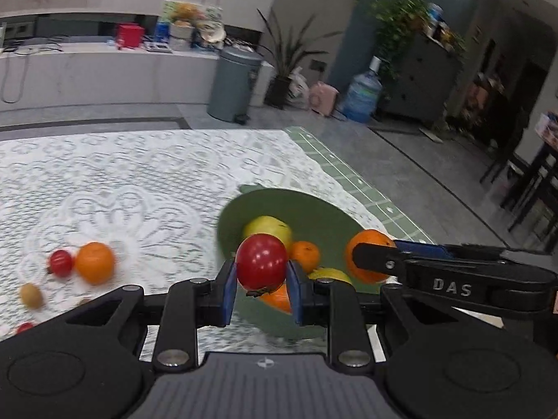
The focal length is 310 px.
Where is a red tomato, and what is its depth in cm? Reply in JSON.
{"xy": [262, 257], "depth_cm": 14.9}
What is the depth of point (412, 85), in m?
2.713
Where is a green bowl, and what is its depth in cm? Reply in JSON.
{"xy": [315, 221], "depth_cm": 41.6}
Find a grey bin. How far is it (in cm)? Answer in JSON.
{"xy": [239, 66], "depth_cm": 158.5}
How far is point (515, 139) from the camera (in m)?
2.406
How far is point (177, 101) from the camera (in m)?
1.774
